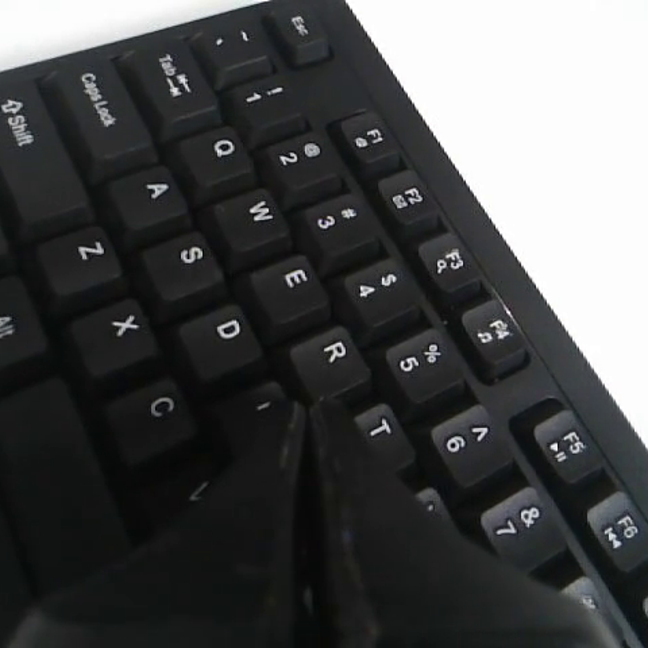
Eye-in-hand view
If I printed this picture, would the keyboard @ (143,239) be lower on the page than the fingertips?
no
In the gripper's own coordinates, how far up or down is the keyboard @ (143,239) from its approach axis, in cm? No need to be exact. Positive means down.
-3
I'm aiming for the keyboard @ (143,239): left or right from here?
left
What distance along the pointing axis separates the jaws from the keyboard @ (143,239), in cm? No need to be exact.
4
